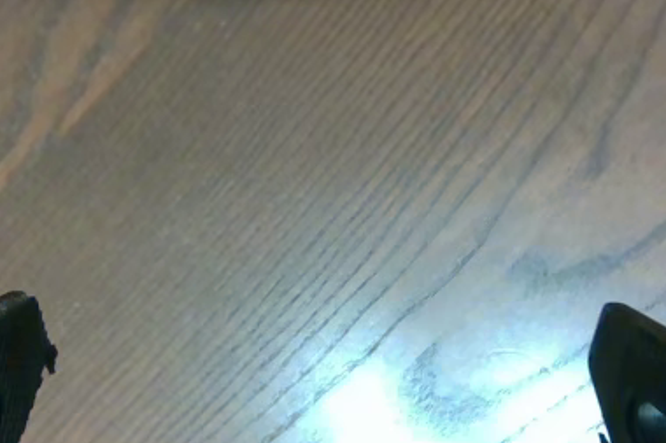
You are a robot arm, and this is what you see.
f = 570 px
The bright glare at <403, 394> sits 180 mm from the gripper's fingertips.
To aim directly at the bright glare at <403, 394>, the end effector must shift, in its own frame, down.
